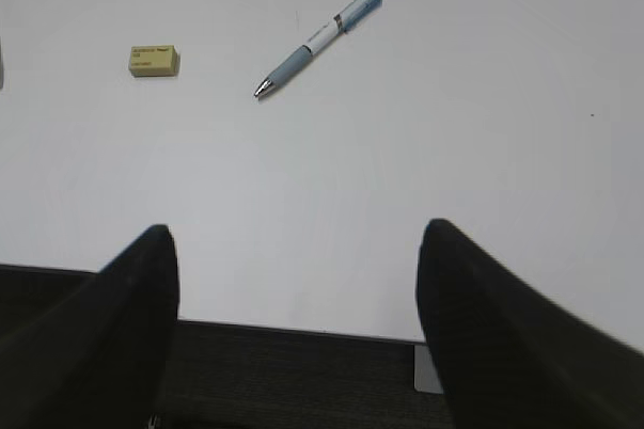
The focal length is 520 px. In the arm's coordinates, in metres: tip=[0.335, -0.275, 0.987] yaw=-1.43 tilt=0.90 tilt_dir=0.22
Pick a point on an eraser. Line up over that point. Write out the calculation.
Eraser: pixel (155, 61)
Spot straight below the gripper: (341, 403)
Error right in the image: about -0.118 m
Error up in the image: about 0.206 m
Image right, in the arm's axes = (cos(yaw), sin(yaw)) = (cos(-1.43), sin(-1.43)) = (0.140, -0.990)
Image up, in the arm's axes = (-sin(yaw), cos(yaw)) = (0.990, 0.140)
Move = error right * image right + error up * image up = -0.118 * (0.140, -0.990) + 0.206 * (0.990, 0.140) = (0.187, 0.146) m
New position = tip + move = (0.335, -0.275) + (0.187, 0.146) = (0.522, -0.129) m
Distance to move = sqrt(0.187^2 + 0.146^2) = 0.237 m
Lined up to begin with (within 0.02 m)? 0.237 >= 0.02, so no
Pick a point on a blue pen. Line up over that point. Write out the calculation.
Blue pen: pixel (324, 36)
Spot straight below the gripper: (341, 403)
Error right in the image: about 0.005 m (measured parallel to the ground, though from here the point appears left of the landing spot)
Error up in the image: about 0.222 m
Image right, in the arm's axes = (cos(yaw), sin(yaw)) = (cos(-1.43), sin(-1.43)) = (0.140, -0.990)
Image up, in the arm's axes = (-sin(yaw), cos(yaw)) = (0.990, 0.140)
Move = error right * image right + error up * image up = 0.005 * (0.140, -0.990) + 0.222 * (0.990, 0.140) = (0.220, 0.026) m
New position = tip + move = (0.335, -0.275) + (0.220, 0.026) = (0.555, -0.249) m
Distance to move = sqrt(0.220^2 + 0.026^2) = 0.222 m
Lined up to begin with (within 0.02 m)? 0.222 >= 0.02, so no
